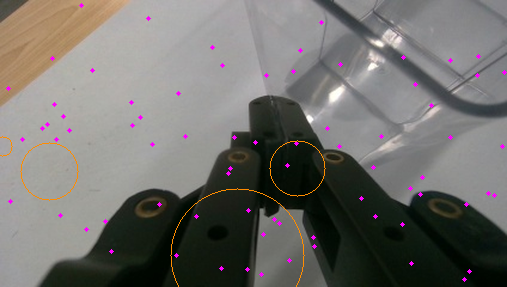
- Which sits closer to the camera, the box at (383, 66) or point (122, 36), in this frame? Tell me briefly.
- The box at (383, 66).
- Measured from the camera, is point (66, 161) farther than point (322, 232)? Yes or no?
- yes
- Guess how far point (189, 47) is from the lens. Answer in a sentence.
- Point (189, 47) sits about 16.4 centimeters away.
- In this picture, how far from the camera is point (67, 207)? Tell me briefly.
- 14.9 centimeters or so.
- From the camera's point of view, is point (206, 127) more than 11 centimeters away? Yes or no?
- yes
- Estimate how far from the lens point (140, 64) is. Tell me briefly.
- About 16.7 centimeters.
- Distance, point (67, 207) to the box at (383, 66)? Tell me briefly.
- Just about 20.0 centimeters.
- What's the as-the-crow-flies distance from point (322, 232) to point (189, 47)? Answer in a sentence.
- My estimate is 13.7 centimeters.
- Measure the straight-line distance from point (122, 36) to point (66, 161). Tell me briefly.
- Around 8.9 centimeters, point to point.
